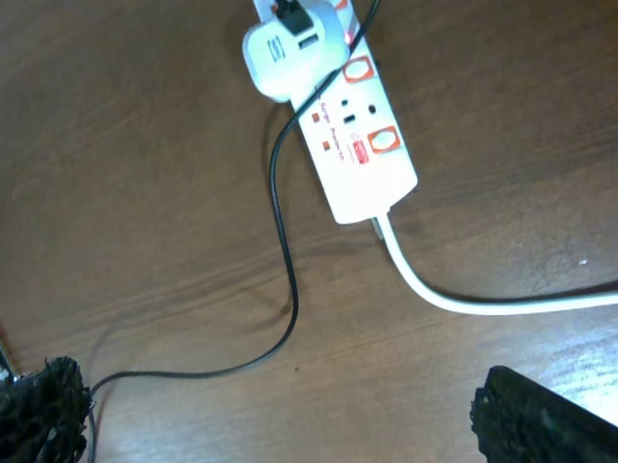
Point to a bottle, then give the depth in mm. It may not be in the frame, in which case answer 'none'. none
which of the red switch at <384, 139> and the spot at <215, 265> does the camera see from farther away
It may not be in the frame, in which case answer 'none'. The spot at <215, 265>
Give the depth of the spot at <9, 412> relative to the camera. 68 millimeters
